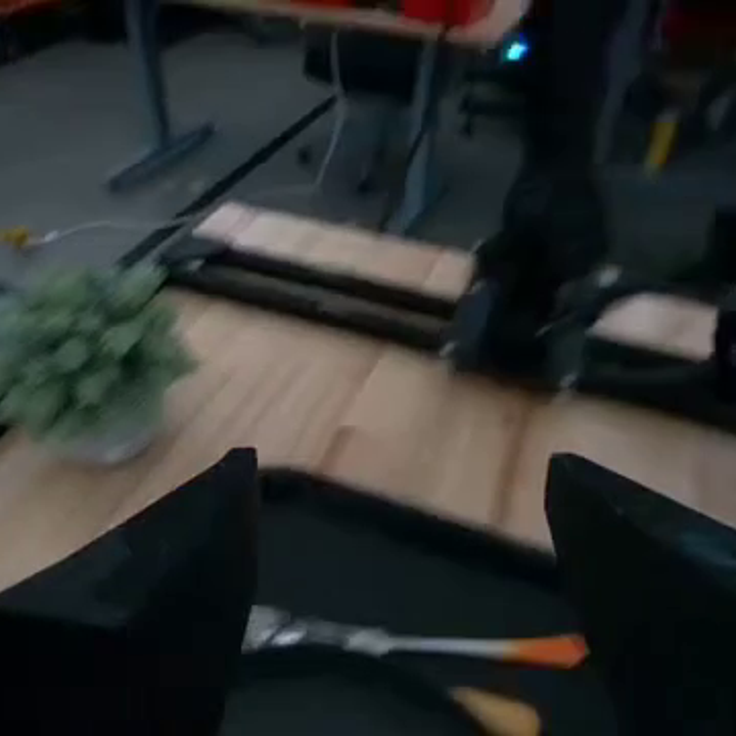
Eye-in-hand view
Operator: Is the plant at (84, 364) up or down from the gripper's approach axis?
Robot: The gripper should go down.
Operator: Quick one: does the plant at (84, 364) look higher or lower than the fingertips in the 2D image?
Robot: In the 2D image, the plant at (84, 364) appears higher than the fingertips.
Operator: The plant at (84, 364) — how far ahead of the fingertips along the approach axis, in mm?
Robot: About 311 mm.
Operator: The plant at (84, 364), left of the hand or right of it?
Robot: From what I can see, left.
